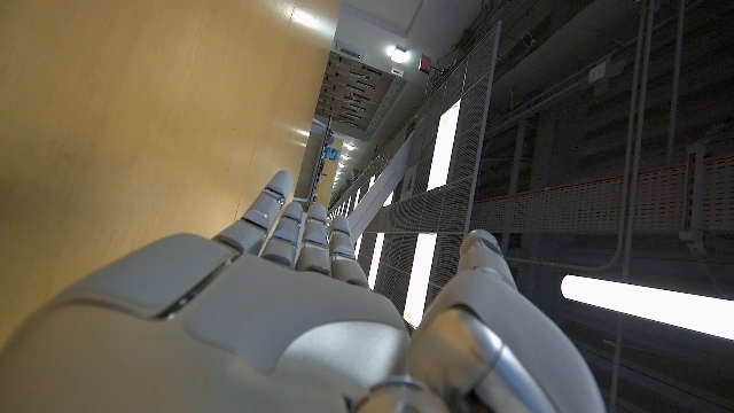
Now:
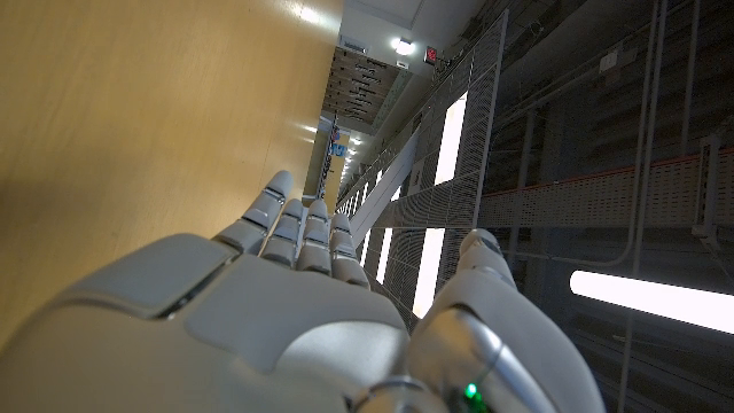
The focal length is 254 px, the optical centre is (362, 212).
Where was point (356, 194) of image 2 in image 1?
[348, 200]
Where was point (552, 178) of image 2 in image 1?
[542, 186]
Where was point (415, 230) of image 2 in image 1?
[407, 235]
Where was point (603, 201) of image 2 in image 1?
[593, 207]
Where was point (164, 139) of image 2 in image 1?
[138, 61]
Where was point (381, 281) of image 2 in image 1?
[372, 287]
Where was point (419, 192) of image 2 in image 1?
[411, 197]
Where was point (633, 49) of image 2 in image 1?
[621, 62]
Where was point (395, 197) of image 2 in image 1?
[387, 203]
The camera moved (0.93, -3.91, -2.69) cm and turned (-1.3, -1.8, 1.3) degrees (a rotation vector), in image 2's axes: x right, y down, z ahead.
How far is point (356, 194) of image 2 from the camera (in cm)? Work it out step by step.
Same point in image 1: (348, 200)
Lens distortion: small
Corrected for the turn = (348, 200) rotated by (1.3, 1.8, -1.3) degrees = (356, 194)
Shift in x = 356 - 356 = 0 px, too small to triangulate
Estimated depth ≈ 745.1 cm
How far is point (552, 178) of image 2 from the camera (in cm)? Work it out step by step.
Same point in image 1: (542, 186)
Lens distortion: small
Corrected for the turn = (542, 186) rotated by (1.3, 1.8, -1.3) degrees = (554, 175)
Shift in y = 175 - 178 = -3 px, too small to triangulate
Estimated depth ≈ 336.6 cm
